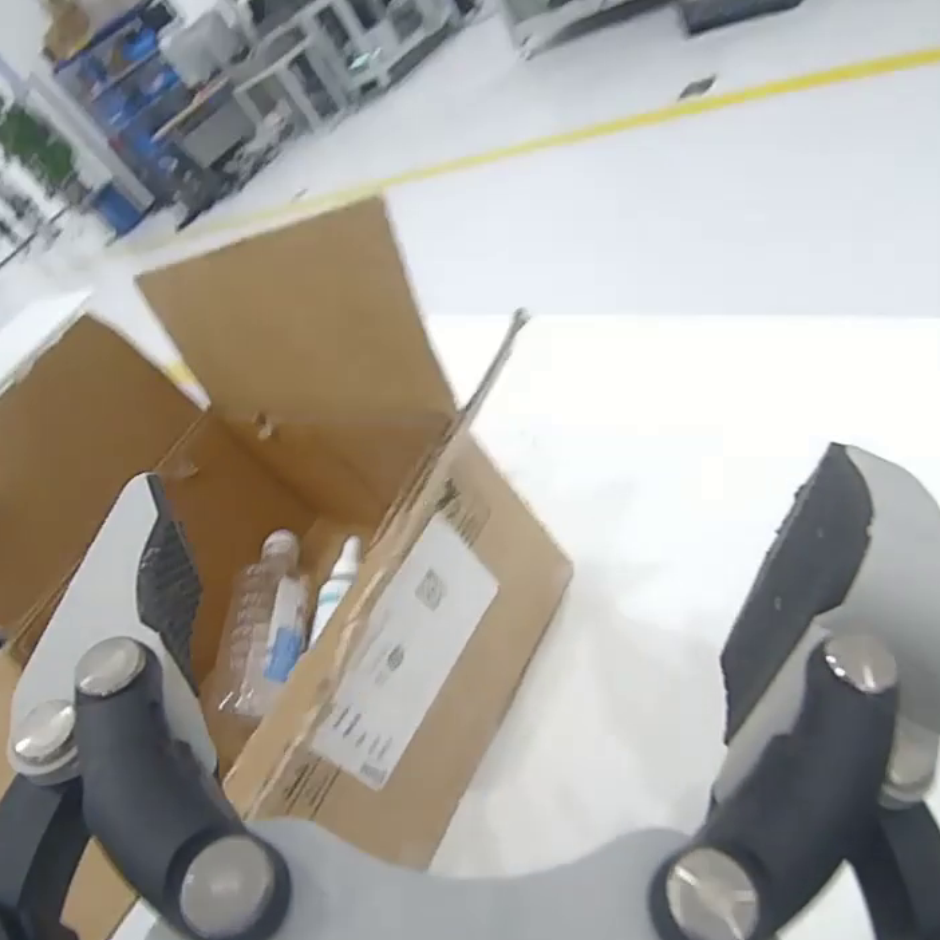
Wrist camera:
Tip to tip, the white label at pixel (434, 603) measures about 128 mm.
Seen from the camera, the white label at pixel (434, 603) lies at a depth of 348 mm.
